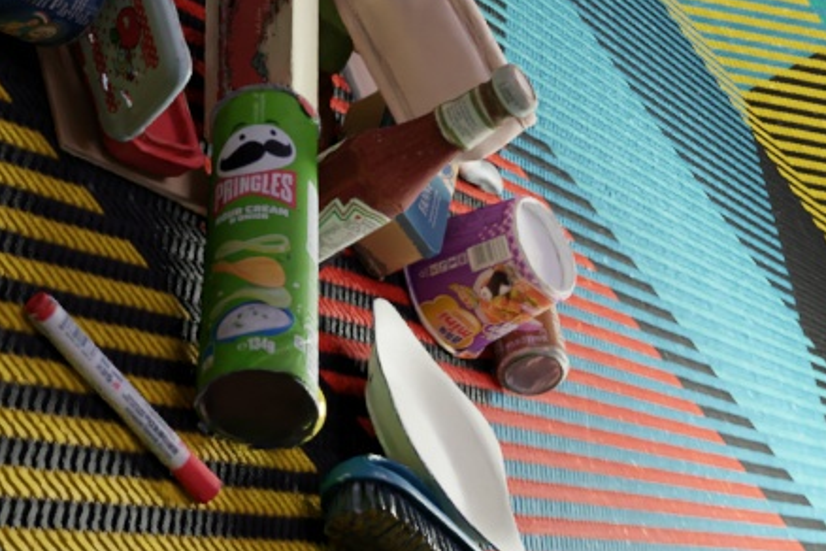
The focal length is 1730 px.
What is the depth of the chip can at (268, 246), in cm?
102.6
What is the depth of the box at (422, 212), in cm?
131.2
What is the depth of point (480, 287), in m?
1.27
